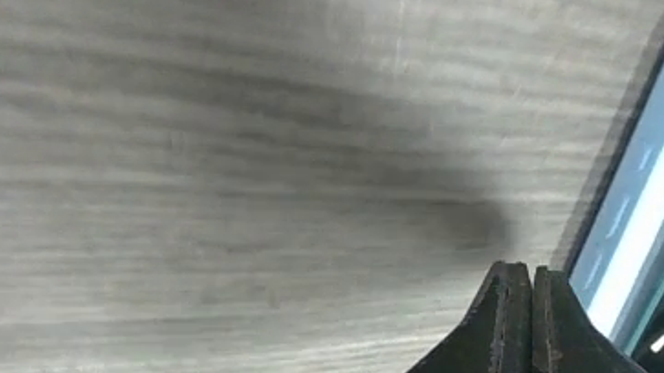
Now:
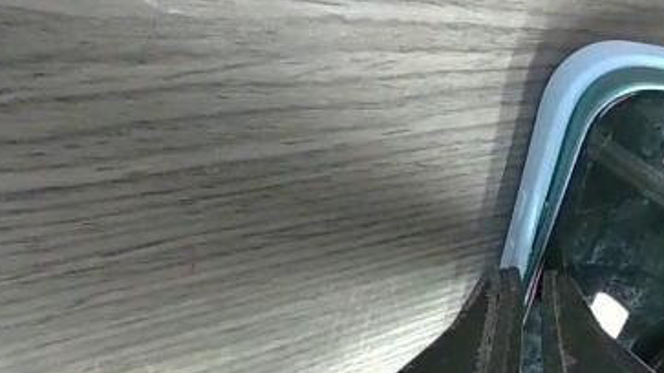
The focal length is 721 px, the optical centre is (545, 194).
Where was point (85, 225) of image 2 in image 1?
[452, 227]
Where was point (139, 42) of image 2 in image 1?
[509, 124]
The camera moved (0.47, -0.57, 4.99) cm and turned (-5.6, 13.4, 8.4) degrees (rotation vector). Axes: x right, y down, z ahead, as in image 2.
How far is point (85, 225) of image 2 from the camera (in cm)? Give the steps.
Match in image 1: (452, 227)
Lens distortion: small
With the camera's turn undone = (452, 227) rotated by (5.6, -13.4, -8.4) degrees = (273, 183)
Disparity in x = 273 − 85 = 188 px
Pixels from centre = 273 − 545 = -272 px
Depth = (focal length × move right − pixels from centre × move ahead) ÷ disparity = (721 × 0.47 − (-272) × 4.99) ÷ 188 = (338.87 − (-1357.28)) ÷ 188 = 1696.15 ÷ 188 = 9.0 cm
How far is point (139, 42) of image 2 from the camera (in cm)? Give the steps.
Match in image 1: (509, 124)
Lens distortion: small
With the camera's turn undone = (509, 124) rotated by (5.6, -13.4, -8.4) degrees = (317, 67)
Disparity in x = 317 − 139 = 178 px
Pixels from centre = 317 − 545 = -228 px
Depth = (focal length × move right − pixels from centre × move ahead) ÷ disparity = (721 × 0.47 − (-228) × 4.99) ÷ 178 = (338.87 − (-1137.72)) ÷ 178 = 1476.59 ÷ 178 = 8.3 cm
